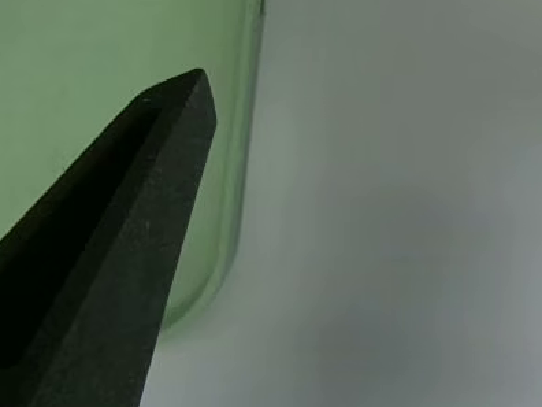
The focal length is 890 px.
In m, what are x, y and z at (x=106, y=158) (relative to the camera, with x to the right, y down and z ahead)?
(-0.017, -0.005, 0.103)

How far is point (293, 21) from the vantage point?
265 mm

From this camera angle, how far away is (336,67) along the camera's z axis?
26.1 centimetres

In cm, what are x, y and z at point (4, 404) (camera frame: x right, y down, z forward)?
(-2.0, 1.5, 7.6)

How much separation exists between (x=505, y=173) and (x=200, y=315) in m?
0.101

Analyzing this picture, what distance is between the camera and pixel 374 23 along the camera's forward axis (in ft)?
0.840

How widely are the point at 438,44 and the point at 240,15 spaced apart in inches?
2.37

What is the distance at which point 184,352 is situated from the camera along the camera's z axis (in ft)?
0.926

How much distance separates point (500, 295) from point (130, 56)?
0.131 metres

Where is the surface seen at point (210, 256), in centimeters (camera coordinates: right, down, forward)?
(-1.6, 1.5, 27.6)

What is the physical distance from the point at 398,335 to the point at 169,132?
0.165 m

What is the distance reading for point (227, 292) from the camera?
276 mm

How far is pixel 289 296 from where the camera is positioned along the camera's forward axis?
0.270 m

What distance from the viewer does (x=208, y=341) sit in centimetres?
27.9

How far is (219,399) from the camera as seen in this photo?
279mm

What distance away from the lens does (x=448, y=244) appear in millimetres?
252

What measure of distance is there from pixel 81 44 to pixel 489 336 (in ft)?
0.495
